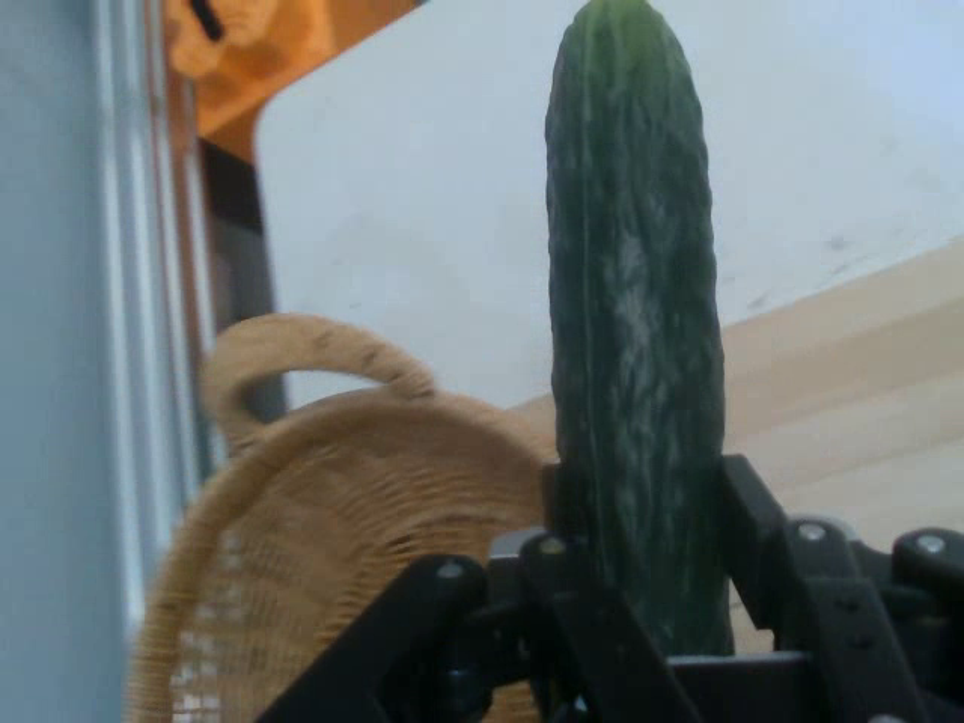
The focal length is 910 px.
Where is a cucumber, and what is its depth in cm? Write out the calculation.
Location: (637, 347)
Edge pixels: (551, 330), (717, 324)
Size in the image = sqrt((717 - 551)^2 + (330 - 324)^2) = 166 px
Physical size ≈ 3.1 cm
Depth = focal length * physical size / size in the image = 910 * 3.1 / 166 = 17.0 cm
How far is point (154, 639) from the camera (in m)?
0.41
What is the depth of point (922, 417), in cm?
32.7
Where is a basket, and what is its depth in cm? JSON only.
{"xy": [366, 481], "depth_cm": 42.0}
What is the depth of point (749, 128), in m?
0.39
